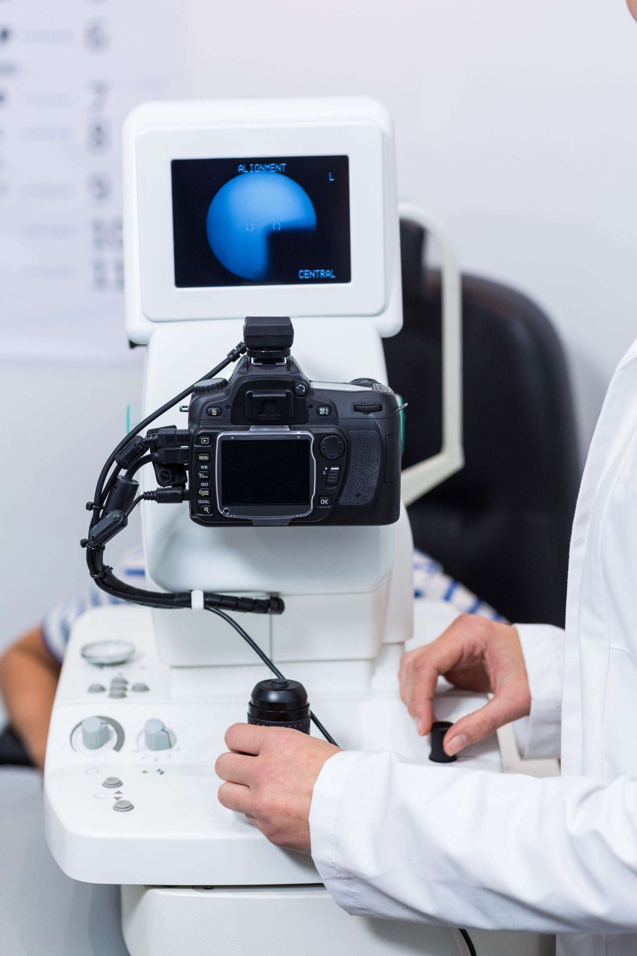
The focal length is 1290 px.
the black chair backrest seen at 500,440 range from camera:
146.7 cm
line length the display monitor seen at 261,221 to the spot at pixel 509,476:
69.3 cm
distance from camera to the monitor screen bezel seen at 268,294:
87.1 cm
